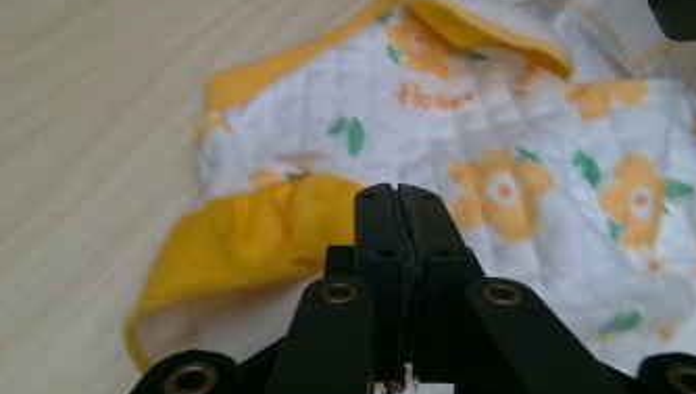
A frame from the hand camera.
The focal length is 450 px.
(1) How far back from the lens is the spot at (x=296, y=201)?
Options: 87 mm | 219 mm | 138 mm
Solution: 138 mm
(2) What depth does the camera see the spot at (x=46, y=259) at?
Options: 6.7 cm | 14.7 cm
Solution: 14.7 cm
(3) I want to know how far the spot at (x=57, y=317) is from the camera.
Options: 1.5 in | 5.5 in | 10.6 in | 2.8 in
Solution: 5.5 in
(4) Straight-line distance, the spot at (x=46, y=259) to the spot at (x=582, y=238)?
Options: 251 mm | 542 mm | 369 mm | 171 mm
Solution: 171 mm
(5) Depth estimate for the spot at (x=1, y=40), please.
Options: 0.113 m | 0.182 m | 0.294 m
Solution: 0.182 m
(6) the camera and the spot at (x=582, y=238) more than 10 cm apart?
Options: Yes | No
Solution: Yes
